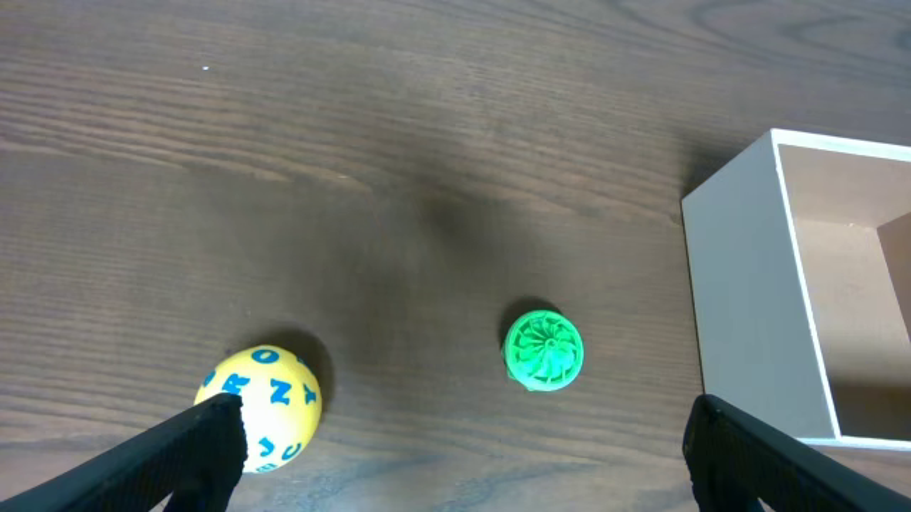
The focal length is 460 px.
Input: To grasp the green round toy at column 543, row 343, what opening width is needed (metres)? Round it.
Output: I'd put it at 0.05 metres.
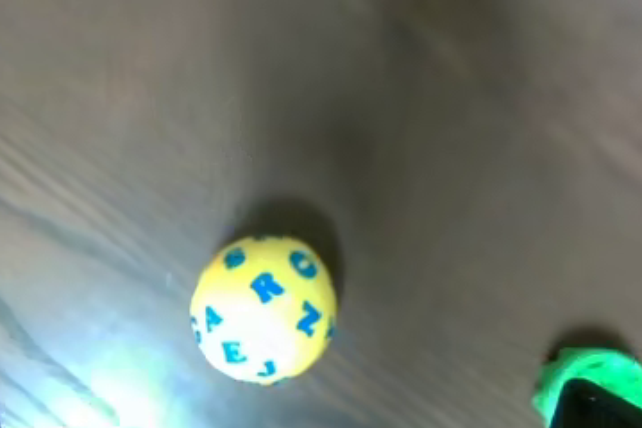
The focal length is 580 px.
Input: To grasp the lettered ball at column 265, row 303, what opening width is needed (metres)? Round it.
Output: I'd put it at 0.06 metres.
